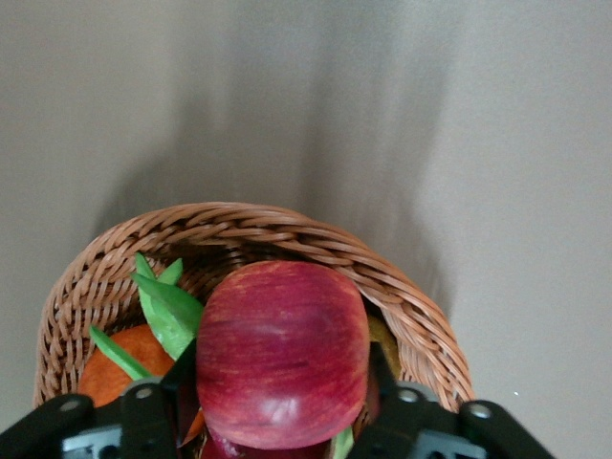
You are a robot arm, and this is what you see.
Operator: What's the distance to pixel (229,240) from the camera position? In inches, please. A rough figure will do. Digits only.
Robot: 7
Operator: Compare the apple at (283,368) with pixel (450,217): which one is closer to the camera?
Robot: apple at (283,368)
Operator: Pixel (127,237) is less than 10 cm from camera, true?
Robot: no
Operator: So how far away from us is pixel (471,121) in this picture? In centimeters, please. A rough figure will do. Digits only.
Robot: 20
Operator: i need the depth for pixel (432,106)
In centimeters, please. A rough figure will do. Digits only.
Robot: 20
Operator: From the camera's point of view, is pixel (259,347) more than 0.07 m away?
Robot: yes
